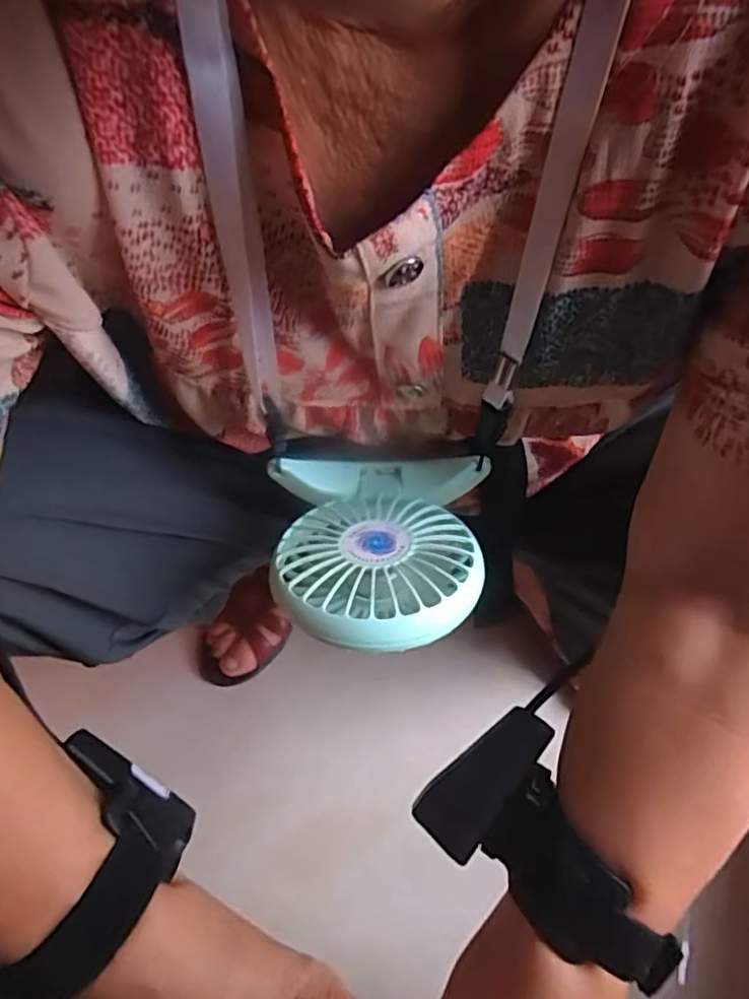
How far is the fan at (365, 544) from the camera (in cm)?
24.1
